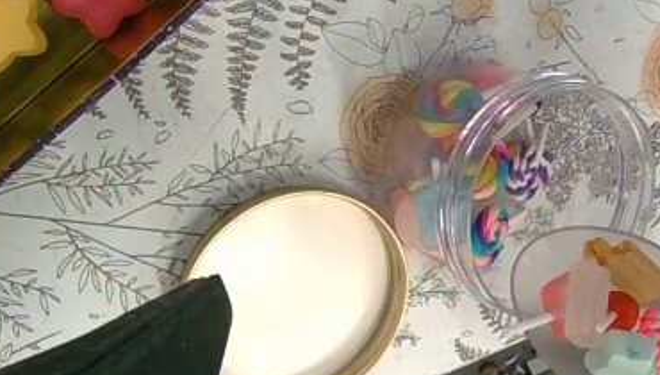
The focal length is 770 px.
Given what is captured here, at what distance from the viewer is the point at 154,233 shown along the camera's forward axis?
10.26 inches

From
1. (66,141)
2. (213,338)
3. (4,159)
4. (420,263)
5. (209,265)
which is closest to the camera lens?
(213,338)

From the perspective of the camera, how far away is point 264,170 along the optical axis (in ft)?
0.89

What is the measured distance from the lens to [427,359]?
1.049 ft

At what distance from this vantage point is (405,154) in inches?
11.10

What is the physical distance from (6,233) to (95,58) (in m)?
0.06

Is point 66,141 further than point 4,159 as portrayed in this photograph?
Yes

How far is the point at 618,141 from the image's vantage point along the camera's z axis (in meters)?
0.33

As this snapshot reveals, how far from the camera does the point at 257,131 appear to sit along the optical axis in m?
0.27

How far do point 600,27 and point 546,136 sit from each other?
54 mm

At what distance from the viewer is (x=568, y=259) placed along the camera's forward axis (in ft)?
0.79

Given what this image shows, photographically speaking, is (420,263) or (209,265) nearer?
(209,265)

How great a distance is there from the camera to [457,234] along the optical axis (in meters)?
0.27

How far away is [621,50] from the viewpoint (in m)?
0.32

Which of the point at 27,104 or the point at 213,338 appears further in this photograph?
the point at 27,104

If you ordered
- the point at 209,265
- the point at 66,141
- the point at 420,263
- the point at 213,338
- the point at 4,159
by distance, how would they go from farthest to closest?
the point at 420,263
the point at 209,265
the point at 66,141
the point at 4,159
the point at 213,338

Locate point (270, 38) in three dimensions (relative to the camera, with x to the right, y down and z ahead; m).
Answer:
(-0.018, -0.049, 0.258)

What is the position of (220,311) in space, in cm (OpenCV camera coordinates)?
(-2.0, 2.4, 15.3)

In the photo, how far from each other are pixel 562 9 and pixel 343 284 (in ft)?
0.46

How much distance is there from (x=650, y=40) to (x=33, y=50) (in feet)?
0.80

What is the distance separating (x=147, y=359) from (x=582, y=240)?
6.48 inches

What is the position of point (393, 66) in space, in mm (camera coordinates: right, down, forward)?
(24, -43, 278)

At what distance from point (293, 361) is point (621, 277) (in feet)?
0.42
